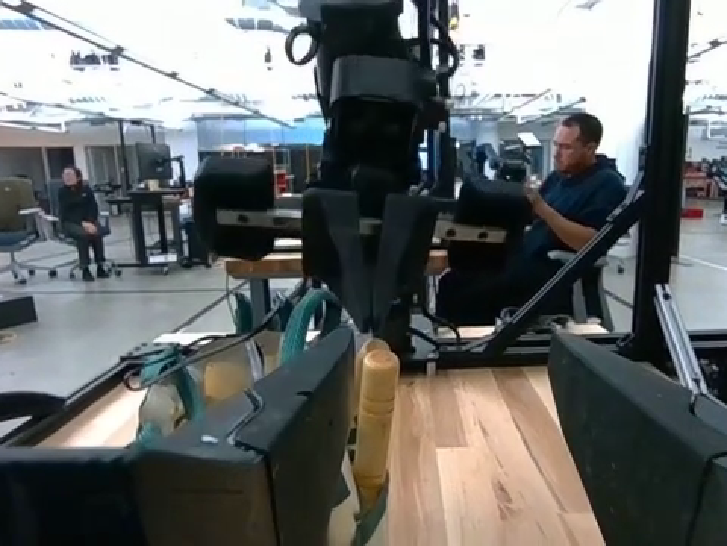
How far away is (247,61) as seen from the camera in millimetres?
4736

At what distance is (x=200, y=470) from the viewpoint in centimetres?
4.8

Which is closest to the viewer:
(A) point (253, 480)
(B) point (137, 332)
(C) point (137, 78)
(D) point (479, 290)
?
(A) point (253, 480)

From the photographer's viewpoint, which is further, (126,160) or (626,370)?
(126,160)

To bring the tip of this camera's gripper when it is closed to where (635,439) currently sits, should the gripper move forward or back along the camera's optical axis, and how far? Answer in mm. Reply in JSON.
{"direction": "back", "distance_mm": 39}

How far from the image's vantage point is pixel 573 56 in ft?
13.850

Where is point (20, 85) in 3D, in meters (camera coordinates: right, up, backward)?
(-3.142, 1.725, -4.857)

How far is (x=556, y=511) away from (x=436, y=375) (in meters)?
0.295

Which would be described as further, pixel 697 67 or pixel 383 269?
pixel 697 67

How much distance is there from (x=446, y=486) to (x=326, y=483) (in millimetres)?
379

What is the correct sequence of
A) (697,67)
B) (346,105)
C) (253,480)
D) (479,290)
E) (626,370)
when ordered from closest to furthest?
(253,480)
(626,370)
(346,105)
(479,290)
(697,67)

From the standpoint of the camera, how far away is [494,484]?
0.414 metres

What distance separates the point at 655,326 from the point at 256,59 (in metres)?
4.790

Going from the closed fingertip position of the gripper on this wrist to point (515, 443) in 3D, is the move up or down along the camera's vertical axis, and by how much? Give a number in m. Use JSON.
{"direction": "down", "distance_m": 0.151}

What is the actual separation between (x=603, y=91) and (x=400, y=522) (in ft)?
15.698

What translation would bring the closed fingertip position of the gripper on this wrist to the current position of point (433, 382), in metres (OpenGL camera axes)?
(0.071, -0.123, -0.523)

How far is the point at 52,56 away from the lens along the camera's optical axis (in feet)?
15.631

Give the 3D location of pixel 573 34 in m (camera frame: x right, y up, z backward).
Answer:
(1.861, 2.118, -4.168)

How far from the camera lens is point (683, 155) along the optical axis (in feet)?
1.973

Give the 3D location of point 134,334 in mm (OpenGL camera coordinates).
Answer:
(-1600, -434, -3621)

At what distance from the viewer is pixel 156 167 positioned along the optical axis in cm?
520.0

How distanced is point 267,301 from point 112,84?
4082 mm

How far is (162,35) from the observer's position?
4.613 meters

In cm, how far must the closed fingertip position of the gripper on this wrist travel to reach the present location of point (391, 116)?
18.6

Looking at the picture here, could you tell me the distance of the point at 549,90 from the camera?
4348 millimetres

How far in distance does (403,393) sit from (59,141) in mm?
5646

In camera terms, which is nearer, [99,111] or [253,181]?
[253,181]
